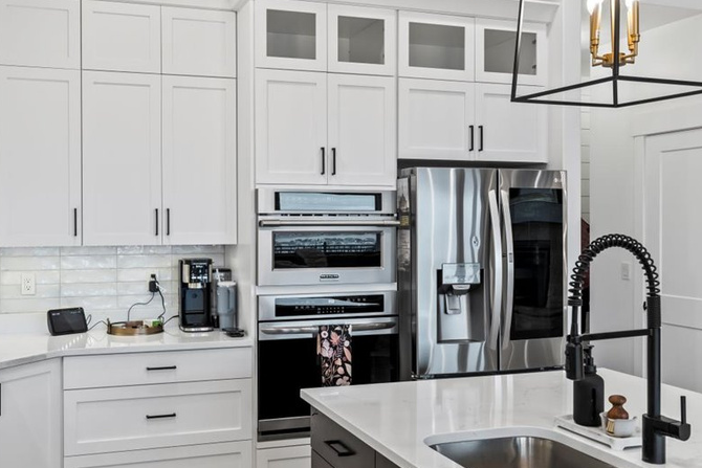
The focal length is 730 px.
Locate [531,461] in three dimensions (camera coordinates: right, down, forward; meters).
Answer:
(0.46, 0.59, 1.94)

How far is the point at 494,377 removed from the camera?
255 cm

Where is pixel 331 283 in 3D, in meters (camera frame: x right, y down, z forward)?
(-0.10, 0.25, 3.71)

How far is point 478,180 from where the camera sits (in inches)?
149

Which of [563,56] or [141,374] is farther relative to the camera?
[563,56]

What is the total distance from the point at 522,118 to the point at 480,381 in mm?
2054

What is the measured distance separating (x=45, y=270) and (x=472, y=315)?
2.22m

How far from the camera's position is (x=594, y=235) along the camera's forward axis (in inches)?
216

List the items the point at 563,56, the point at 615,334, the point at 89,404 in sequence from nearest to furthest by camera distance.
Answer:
the point at 615,334 → the point at 89,404 → the point at 563,56

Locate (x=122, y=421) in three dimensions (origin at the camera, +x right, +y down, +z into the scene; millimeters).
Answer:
(-1068, 875, 3355)

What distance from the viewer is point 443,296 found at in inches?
147

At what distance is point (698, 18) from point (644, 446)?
3756mm

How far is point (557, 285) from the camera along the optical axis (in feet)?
13.2

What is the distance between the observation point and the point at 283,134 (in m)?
3.64

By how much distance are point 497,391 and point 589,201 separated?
3.49 metres

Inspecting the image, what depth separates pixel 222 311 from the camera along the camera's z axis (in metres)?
3.77

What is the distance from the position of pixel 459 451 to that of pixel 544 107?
8.80 ft

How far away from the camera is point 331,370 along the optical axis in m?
3.66

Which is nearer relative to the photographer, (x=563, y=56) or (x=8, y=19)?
(x=8, y=19)

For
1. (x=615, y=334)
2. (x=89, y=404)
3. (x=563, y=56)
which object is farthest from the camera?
(x=563, y=56)

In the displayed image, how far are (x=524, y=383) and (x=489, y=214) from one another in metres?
1.43

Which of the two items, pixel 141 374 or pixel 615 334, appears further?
pixel 141 374

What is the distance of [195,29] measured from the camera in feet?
12.2
